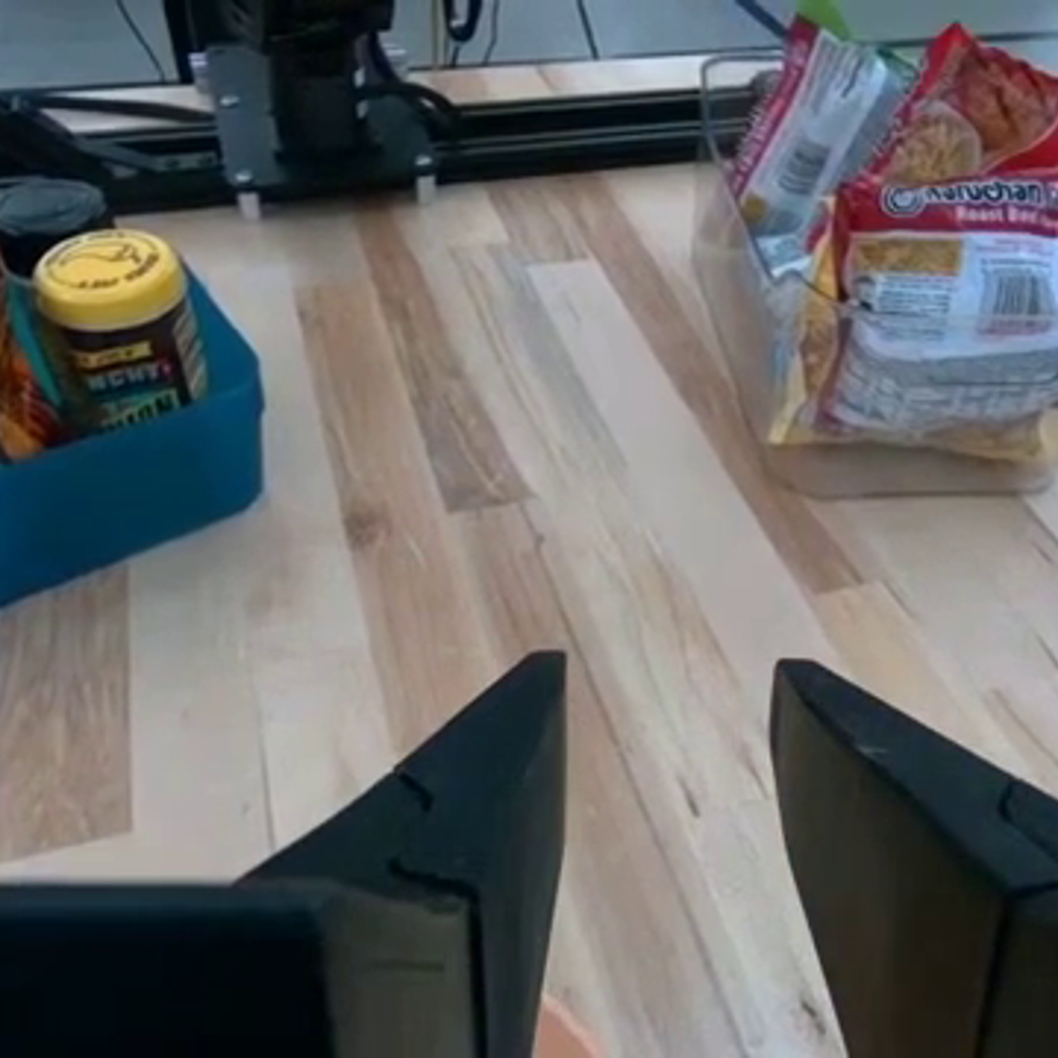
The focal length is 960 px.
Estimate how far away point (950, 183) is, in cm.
36.2
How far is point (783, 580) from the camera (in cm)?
40.6
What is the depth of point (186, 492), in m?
0.381
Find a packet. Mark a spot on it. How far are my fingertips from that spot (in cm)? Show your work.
Where the fingertips would meet: pixel (678, 696), depth ≈ 10.9 cm
Packet: pixel (1000, 265), depth ≈ 36.2 cm
Forward = object depth - fingertip depth = 36.2 - 10.9 = 25.3 cm
Right of the fingertips ≈ 14.7 cm
Down from the fingertips ≈ -12.0 cm
Total distance = sqrt(forward^2 + right^2 + down^2) = sqrt(25.3^2 + 14.7^2 + (-12.0)^2) = 31.6 cm
